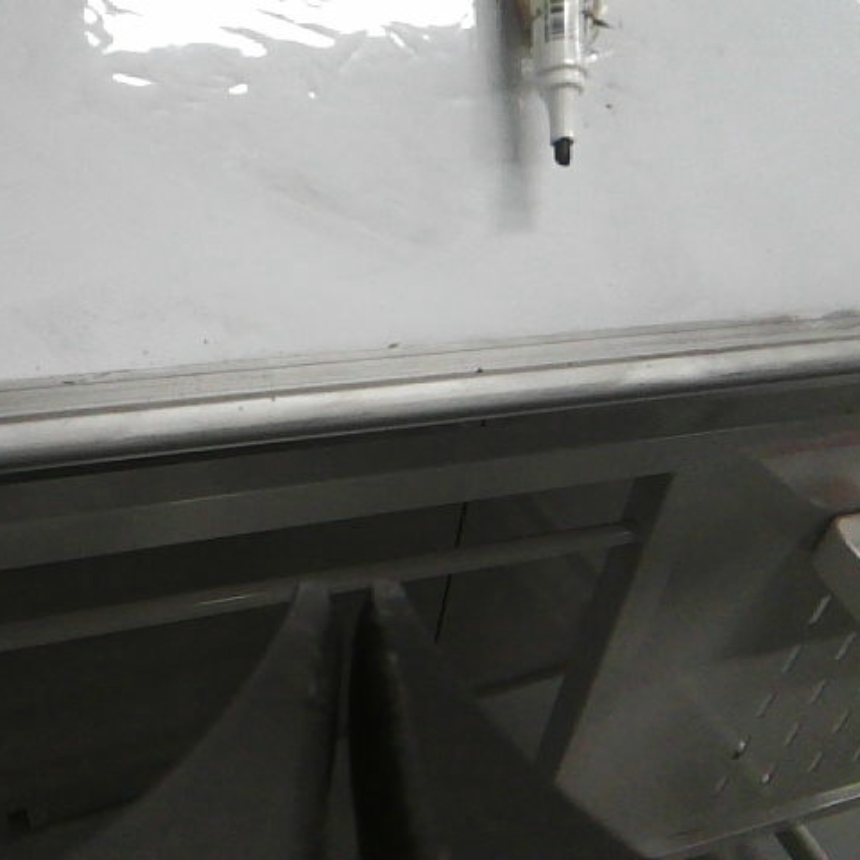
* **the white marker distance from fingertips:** 20 centimetres
